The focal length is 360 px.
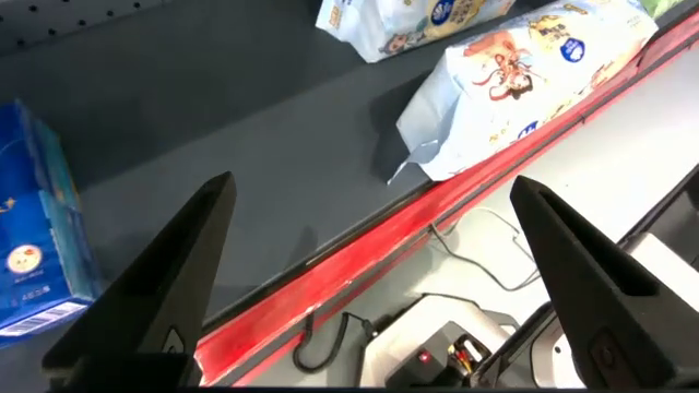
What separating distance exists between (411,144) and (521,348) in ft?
0.890

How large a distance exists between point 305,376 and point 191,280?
3.907 feet

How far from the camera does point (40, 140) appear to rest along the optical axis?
0.868 ft

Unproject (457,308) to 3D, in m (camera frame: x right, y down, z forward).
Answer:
(0.328, 0.313, 1.062)

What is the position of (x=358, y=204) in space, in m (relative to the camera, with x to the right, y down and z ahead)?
(0.011, 0.002, 0.321)

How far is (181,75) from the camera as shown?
13.30 inches

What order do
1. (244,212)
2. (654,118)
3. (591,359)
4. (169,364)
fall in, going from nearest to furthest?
(169,364) < (591,359) < (244,212) < (654,118)

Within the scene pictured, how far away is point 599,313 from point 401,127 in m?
0.279

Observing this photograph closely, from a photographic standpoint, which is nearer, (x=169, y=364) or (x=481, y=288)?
(x=169, y=364)

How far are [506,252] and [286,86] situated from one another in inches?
50.54

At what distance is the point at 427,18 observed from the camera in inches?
13.34

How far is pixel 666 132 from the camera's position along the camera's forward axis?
64.68 inches

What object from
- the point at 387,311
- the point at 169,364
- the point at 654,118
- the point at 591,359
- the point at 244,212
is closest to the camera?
the point at 169,364

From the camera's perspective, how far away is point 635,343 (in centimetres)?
7.5

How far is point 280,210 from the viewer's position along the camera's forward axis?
30.6cm

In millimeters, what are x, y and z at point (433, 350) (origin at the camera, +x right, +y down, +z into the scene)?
(245, 418, 1012)

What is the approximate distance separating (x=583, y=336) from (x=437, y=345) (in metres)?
1.019

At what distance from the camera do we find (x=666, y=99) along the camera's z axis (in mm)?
1699

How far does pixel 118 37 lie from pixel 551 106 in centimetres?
39.3

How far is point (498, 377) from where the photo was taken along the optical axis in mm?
399

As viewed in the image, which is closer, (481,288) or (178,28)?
(178,28)

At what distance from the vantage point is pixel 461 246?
1.371 meters

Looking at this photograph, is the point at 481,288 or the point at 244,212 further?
the point at 481,288
